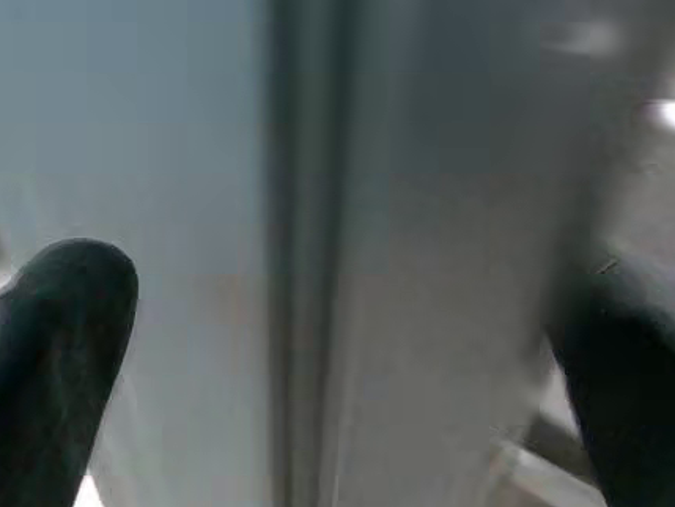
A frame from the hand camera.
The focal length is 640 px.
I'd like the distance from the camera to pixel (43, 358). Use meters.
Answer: 0.065 m.
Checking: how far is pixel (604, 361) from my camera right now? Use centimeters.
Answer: 8.2 cm.
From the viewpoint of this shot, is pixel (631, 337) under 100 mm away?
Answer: Yep.
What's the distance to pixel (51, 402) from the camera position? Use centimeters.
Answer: 6.8 cm.
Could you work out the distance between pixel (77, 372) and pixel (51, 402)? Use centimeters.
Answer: 0.7 cm.
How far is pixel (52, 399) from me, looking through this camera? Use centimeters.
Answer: 6.8 cm.
